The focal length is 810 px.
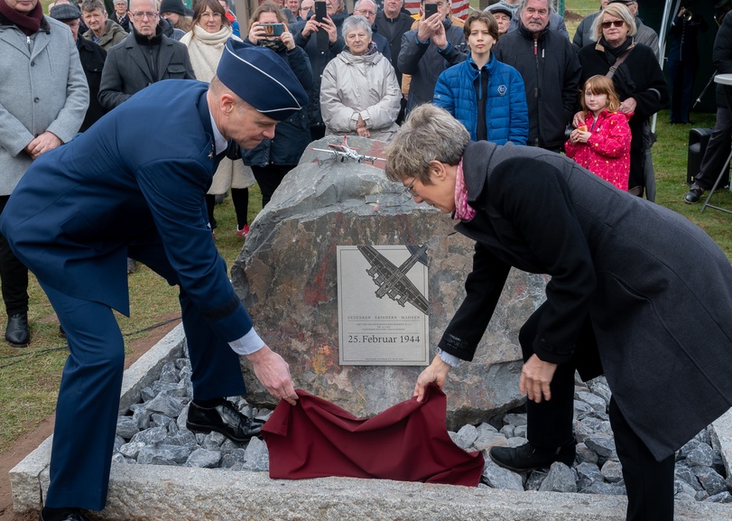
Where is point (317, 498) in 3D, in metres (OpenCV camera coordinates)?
(-0.19, 0.92, 3.09)

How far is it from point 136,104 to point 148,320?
3.10m

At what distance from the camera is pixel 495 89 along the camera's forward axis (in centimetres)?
573

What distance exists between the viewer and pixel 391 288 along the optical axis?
13.0 feet

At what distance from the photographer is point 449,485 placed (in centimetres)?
314

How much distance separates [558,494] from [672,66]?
11488mm

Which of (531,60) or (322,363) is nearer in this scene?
(322,363)

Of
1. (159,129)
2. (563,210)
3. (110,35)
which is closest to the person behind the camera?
(563,210)

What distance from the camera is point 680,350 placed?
8.32 feet

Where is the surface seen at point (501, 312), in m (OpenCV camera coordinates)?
(0.67, 0.26, 3.99)

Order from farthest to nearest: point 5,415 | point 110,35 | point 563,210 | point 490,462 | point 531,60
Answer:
point 110,35, point 531,60, point 5,415, point 490,462, point 563,210

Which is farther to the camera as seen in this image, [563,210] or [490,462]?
[490,462]

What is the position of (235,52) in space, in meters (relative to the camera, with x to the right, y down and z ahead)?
(-0.47, -0.74, 2.88)

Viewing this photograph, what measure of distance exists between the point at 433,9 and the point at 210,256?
4.27 metres

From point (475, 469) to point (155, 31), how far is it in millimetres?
4569

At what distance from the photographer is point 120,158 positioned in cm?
297

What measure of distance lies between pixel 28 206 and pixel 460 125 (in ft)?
5.63

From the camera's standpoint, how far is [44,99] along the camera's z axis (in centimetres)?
483

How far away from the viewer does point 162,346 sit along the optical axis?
4686 millimetres

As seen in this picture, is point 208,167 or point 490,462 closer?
point 208,167

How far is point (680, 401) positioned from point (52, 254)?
2304 mm

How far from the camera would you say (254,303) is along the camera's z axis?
4.06 m

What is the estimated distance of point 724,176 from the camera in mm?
9219
